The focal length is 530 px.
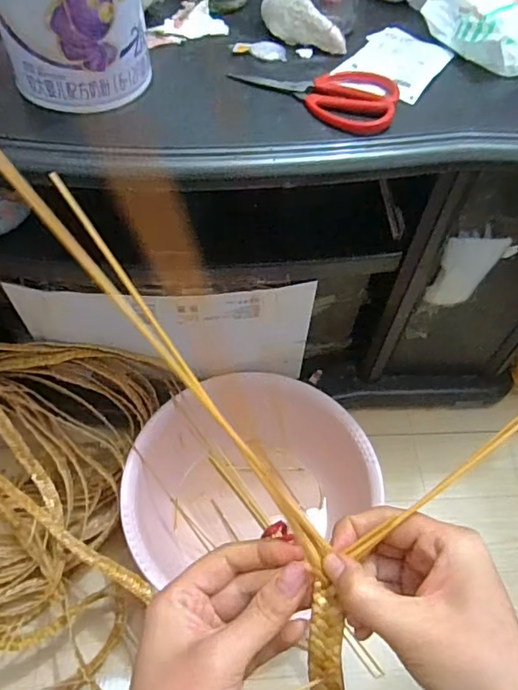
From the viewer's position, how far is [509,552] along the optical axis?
33.33 inches

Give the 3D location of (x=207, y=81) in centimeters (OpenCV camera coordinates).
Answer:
(-5.0, -26.1, 53.3)

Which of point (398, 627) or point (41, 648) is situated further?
point (41, 648)

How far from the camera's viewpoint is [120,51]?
1.506 ft

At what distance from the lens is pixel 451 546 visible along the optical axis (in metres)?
0.274

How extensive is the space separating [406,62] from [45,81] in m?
0.353

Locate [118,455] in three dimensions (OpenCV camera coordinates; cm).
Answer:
(-20.7, 16.5, 79.0)

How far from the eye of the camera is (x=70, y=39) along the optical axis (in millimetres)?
434

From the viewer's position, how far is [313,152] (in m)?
0.505

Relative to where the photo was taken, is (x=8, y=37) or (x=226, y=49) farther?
(x=226, y=49)

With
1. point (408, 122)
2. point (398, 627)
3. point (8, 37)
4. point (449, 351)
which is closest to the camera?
point (398, 627)

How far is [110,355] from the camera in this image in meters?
0.791

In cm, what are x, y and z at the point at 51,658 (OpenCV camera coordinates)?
(-28.2, 42.7, 72.1)

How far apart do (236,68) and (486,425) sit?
0.722 meters

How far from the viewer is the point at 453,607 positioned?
0.855 ft

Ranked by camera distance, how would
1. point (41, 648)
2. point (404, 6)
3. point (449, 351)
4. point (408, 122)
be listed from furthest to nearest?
point (449, 351) > point (41, 648) > point (404, 6) > point (408, 122)

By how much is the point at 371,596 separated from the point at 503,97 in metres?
0.515

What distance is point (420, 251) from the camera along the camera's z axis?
0.666m

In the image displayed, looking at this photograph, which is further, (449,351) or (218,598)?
(449,351)

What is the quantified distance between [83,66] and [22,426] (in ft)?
1.586

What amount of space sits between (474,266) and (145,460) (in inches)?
20.55

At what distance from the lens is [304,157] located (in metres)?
0.508

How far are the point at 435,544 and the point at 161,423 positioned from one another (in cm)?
57.0
